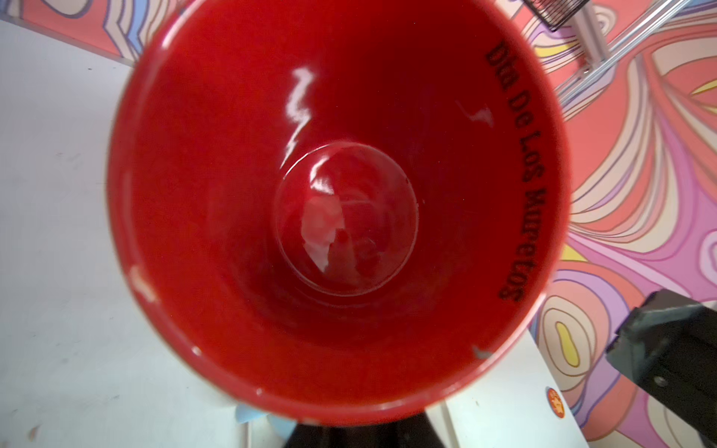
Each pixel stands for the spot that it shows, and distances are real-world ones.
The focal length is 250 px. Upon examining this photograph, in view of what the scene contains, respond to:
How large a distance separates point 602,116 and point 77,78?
3.253 feet

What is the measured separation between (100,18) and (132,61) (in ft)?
0.17

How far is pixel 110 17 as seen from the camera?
34.7 centimetres

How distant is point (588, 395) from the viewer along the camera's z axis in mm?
578

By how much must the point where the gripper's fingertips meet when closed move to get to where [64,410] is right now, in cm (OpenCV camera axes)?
(-21.2, 7.7, 8.6)

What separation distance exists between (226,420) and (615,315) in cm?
76.5

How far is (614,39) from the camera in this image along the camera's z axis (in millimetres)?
587

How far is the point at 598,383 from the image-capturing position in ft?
1.86

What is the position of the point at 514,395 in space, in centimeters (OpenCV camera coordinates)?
(28.9, 30.7, 47.0)

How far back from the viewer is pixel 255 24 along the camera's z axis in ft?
0.20

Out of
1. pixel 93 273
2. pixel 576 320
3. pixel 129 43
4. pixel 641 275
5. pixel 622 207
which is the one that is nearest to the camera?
pixel 93 273

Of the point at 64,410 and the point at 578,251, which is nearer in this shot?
the point at 64,410

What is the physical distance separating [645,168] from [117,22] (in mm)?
995

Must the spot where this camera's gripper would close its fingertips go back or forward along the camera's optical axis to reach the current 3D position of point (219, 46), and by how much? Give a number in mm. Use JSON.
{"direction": "back", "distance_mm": 35}

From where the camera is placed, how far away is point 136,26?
14.24 inches

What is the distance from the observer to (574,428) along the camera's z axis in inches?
20.52

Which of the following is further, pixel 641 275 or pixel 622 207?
pixel 622 207

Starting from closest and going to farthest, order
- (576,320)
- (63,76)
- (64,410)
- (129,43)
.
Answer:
(64,410) < (63,76) < (129,43) < (576,320)

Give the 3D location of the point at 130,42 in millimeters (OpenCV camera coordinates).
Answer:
(-343, -248, 373)

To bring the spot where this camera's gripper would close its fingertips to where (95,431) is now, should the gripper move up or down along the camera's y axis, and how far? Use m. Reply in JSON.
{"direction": "down", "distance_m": 0.093}

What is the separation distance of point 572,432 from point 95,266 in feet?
2.69

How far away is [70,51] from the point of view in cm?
32.1

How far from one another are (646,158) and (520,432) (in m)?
0.60

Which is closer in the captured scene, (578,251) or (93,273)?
(93,273)

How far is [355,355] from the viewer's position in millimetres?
67

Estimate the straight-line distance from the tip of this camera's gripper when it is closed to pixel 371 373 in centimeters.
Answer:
3.9

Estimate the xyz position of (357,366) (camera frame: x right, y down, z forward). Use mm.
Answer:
(-1, 34, 62)
